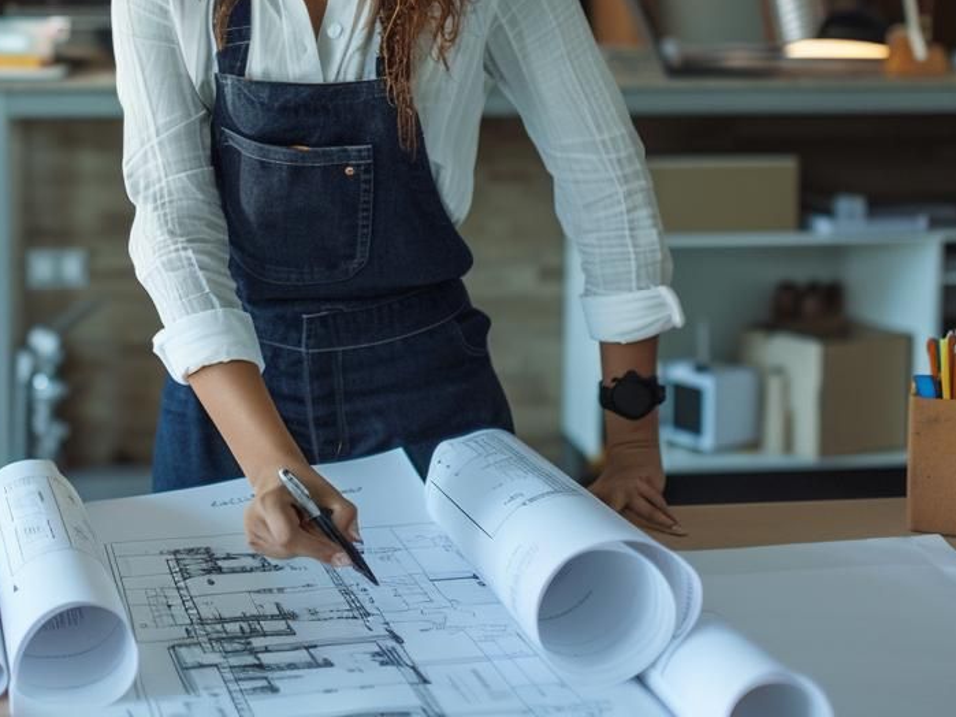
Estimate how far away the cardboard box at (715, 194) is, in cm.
370.1
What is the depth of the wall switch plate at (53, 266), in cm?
402.3
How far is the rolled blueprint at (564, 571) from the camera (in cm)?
106.4
